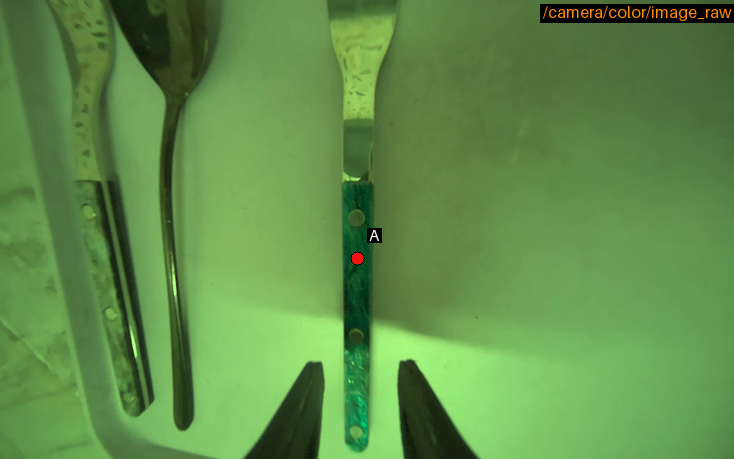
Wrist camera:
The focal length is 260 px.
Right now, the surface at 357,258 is 1.6 in from the gripper tips.
